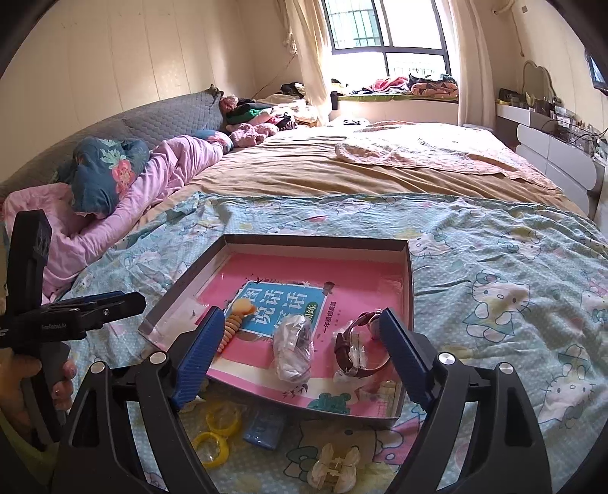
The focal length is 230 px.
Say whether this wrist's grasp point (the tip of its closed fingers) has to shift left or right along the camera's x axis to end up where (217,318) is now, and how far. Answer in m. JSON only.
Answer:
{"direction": "left", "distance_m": 0.044}

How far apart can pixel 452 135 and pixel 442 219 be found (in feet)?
3.16

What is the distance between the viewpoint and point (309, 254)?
351 millimetres

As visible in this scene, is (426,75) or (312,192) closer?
(312,192)

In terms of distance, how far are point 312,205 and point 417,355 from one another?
1.515ft

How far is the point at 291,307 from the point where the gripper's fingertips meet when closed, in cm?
15.4

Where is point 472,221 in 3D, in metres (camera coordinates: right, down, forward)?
(0.315, -0.053, 0.344)

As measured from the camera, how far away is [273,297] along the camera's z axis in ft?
0.97

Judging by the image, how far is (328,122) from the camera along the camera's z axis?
2.26m

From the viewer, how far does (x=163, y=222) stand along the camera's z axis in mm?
620

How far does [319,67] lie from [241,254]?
2.54 meters

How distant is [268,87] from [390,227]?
286.2 cm

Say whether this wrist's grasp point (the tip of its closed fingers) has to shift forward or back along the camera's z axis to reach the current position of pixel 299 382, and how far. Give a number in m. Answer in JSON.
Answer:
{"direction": "forward", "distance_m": 0.051}

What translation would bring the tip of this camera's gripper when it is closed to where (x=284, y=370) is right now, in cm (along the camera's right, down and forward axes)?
(-1.6, 6.9, 5.5)

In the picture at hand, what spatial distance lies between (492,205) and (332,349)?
0.45 meters

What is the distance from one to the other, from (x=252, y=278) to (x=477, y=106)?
9.090 ft

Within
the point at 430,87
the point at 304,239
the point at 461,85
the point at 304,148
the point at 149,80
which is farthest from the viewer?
the point at 430,87

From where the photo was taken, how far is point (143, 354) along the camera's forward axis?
243 mm

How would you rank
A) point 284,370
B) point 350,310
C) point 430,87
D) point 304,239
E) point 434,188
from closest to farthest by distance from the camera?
1. point 284,370
2. point 350,310
3. point 304,239
4. point 434,188
5. point 430,87

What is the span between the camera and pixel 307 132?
4.733 ft

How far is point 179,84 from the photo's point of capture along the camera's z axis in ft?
5.06

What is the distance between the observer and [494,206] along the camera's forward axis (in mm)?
366

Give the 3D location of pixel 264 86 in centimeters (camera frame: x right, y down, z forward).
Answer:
(-46.9, -205.8, 238.8)

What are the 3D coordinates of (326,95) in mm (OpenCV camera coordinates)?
(267, -1672, 2127)

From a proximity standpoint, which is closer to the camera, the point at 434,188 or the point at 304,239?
the point at 304,239

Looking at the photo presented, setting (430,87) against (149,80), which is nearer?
(149,80)

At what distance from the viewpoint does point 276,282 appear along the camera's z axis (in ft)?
1.05
